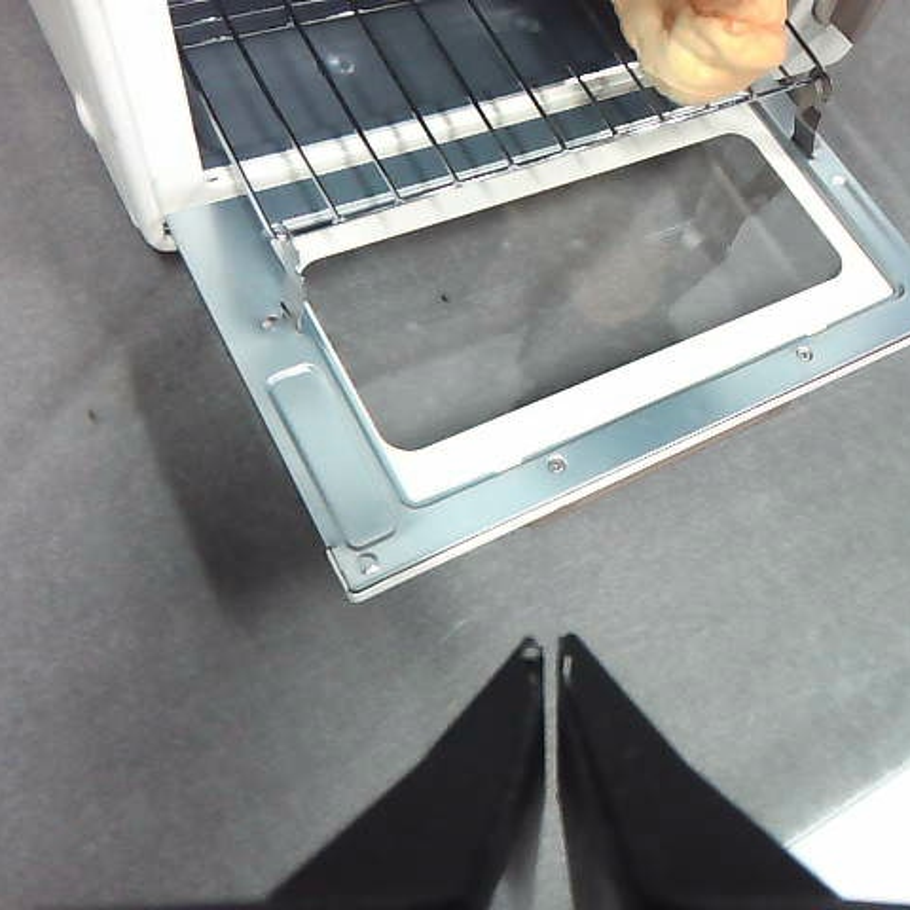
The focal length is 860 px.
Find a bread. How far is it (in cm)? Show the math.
Pixel: (700, 38)
Edge pixels: (636, 53), (785, 53)
Size in the image = 785 − 636 = 149 px
Physical size ≈ 5.5 cm
Distance from the camera = focal length × physical size / size in the image = 860 × 5.5 / 149 = 31.7 cm
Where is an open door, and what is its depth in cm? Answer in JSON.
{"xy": [558, 465], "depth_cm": 31.1}
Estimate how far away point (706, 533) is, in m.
0.358
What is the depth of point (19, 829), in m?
0.264
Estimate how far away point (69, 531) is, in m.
0.304
